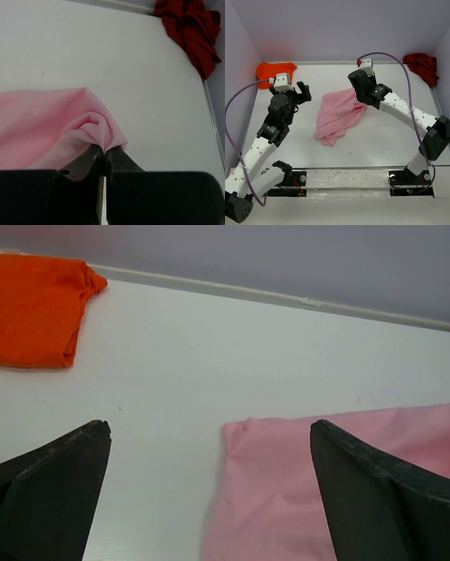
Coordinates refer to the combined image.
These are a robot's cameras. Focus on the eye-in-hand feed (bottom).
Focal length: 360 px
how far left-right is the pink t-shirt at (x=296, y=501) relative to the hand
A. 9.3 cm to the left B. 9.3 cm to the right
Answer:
B. 9.3 cm to the right
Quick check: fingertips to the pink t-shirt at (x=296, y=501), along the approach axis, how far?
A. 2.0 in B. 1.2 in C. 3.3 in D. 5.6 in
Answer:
C. 3.3 in
